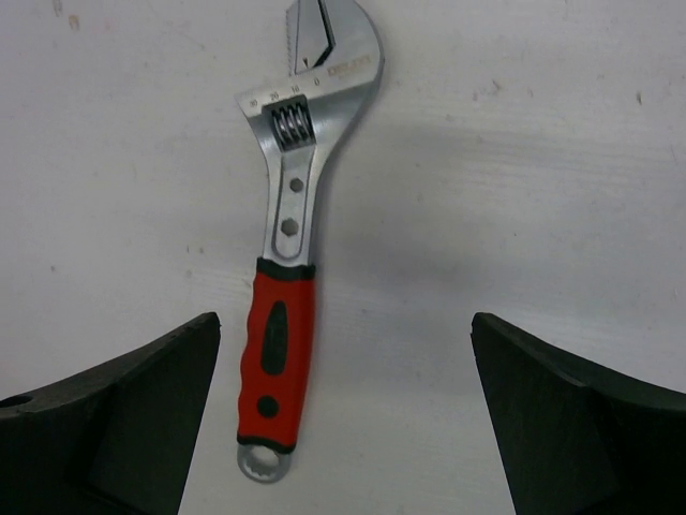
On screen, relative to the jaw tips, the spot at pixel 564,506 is lower.
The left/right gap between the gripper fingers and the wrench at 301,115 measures 1.8 cm left.
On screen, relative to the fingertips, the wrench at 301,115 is higher.
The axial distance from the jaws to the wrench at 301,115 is 9.1 cm.
